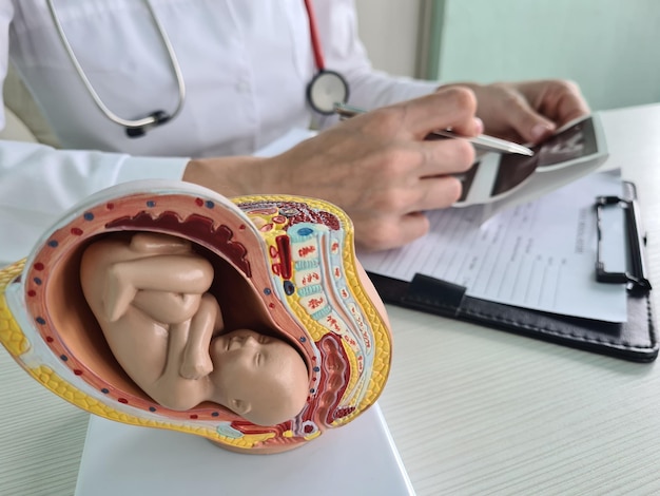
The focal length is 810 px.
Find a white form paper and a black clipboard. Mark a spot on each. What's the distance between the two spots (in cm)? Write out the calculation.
White form paper: at (523, 252), depth ≈ 60.9 cm
Black clipboard: at (547, 323), depth ≈ 53.7 cm
Offset in the image plane ≈ 4.7 cm
Depth offset = 60.9 - 53.7 = 7.2 cm
Total distance = √(offset in the image plane² + depth offset²) = √(4.7² + 7.2²) = 8.6 cm
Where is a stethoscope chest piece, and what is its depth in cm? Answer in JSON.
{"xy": [327, 91], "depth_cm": 82.4}
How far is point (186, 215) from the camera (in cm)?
37.6
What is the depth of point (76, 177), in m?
0.58
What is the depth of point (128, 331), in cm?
38.2
